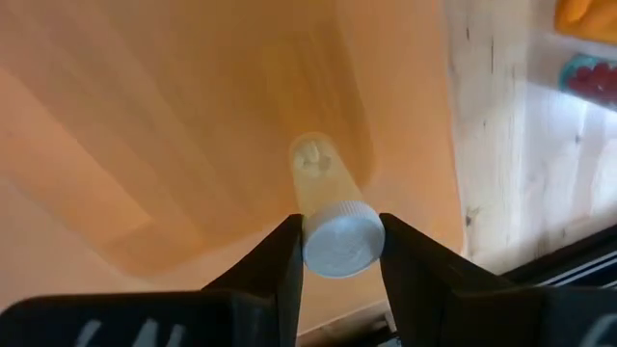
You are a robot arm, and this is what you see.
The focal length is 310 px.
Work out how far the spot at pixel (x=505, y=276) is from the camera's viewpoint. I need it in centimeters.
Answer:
27 centimeters
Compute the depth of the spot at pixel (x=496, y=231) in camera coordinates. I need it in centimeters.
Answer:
24 centimeters
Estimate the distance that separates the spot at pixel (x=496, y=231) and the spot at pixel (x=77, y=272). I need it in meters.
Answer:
0.28 meters
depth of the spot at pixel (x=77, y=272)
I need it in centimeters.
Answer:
17 centimeters
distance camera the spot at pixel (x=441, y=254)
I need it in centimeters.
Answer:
7 centimeters
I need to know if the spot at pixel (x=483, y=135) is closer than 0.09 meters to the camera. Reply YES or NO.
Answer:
NO
